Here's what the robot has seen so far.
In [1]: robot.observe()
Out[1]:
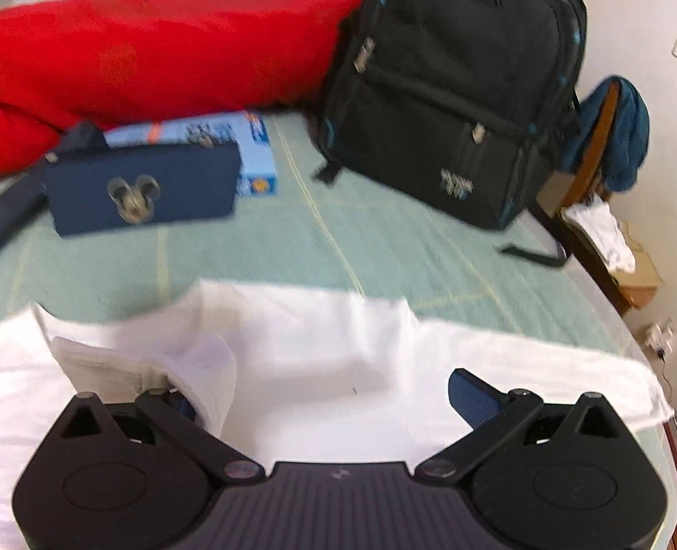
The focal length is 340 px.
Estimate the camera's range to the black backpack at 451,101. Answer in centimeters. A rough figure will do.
35 centimeters
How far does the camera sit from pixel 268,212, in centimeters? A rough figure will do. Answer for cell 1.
33 centimeters
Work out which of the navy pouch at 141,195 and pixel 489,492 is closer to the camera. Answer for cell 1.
pixel 489,492
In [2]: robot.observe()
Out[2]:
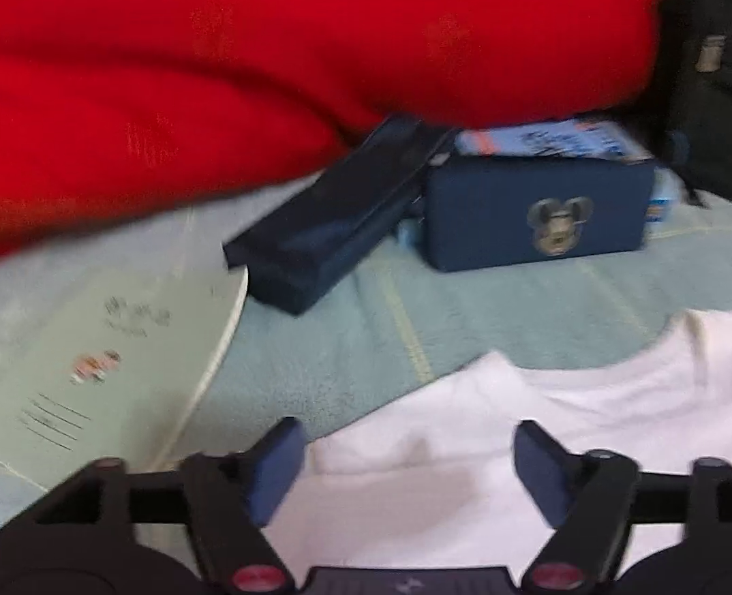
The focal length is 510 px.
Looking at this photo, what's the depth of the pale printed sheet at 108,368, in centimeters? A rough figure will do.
29 centimeters
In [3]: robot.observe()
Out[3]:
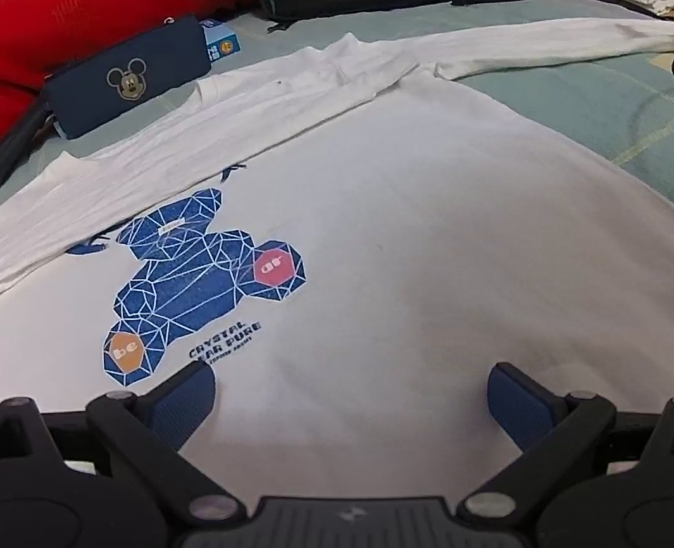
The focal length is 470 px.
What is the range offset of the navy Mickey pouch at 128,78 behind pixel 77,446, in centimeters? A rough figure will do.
39 centimeters
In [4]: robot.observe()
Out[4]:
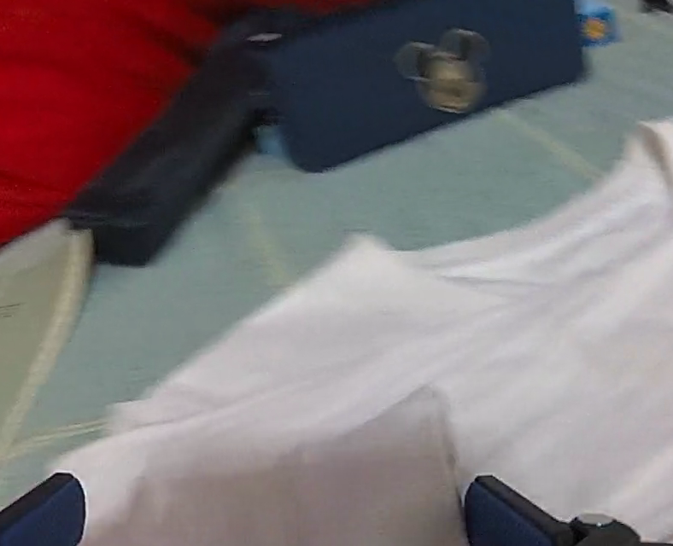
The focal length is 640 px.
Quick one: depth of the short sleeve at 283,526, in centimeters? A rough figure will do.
18 centimeters
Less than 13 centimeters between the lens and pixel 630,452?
no
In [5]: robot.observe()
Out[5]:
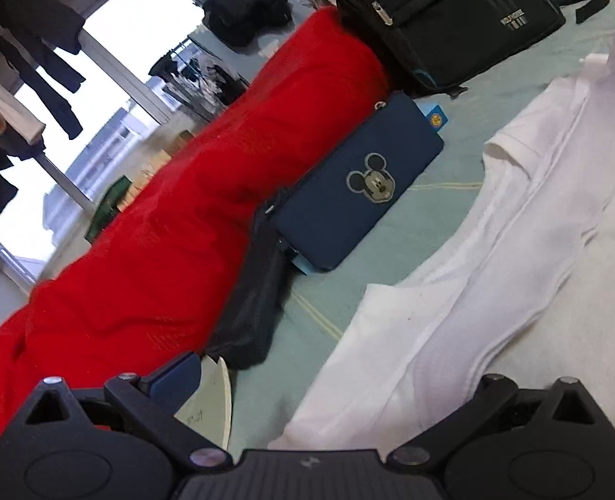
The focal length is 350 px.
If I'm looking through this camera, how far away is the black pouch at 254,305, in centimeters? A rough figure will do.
32 centimeters
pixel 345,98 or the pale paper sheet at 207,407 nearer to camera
the pale paper sheet at 207,407
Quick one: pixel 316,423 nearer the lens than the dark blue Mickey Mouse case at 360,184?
yes
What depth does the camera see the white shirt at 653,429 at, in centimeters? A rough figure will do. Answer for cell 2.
23 centimeters
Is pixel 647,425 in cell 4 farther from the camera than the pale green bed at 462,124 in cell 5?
no
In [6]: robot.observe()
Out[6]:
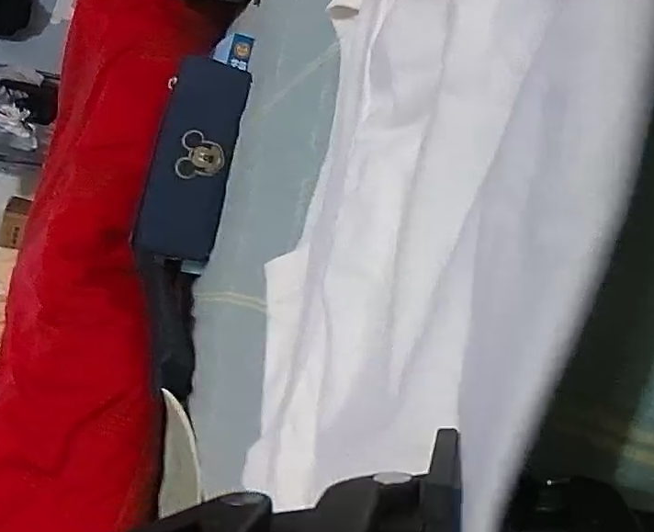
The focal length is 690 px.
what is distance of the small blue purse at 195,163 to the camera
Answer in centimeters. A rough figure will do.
66 centimeters
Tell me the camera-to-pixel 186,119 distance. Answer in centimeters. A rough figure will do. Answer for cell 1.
39 centimeters
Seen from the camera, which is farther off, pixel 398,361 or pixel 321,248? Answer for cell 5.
pixel 321,248
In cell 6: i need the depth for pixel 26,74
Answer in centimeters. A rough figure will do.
172 centimeters
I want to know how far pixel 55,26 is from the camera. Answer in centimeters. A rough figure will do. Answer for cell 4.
41 centimeters
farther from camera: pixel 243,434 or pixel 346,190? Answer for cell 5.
pixel 346,190
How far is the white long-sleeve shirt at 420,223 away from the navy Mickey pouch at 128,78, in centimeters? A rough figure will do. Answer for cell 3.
43 centimeters
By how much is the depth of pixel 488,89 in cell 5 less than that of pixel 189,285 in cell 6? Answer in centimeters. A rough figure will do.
36 centimeters
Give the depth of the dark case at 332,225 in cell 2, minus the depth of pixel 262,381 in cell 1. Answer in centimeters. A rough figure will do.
14 centimeters
